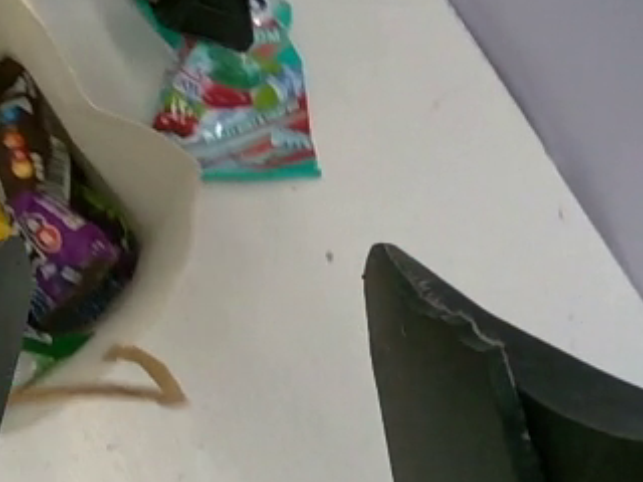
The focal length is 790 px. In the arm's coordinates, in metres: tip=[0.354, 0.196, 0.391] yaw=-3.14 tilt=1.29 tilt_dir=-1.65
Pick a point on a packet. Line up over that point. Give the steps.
Packet: at (236, 109)
Going straight down, the gripper lands at: (52, 421)
Error right in the picture ~ 0.104 m
Error up in the picture ~ 0.210 m
Picture right, in the arm's axes = (cos(yaw), sin(yaw)) = (cos(-3.14), sin(-3.14)) = (-1.000, -0.002)
Picture up, in the arm's axes = (-sin(yaw), cos(yaw)) = (0.002, -1.000)
Move = error right * picture right + error up * picture up = 0.104 * (-1.000, -0.002) + 0.210 * (0.002, -1.000) = (-0.104, -0.210) m
Goal = tip + move = (0.354, 0.196) + (-0.104, -0.210) = (0.250, -0.014) m
Length of the move = sqrt((-0.104)**2 + (-0.210)**2) = 0.234 m
Lined up before moving (within 0.02 m)? 0.234 >= 0.02, so no
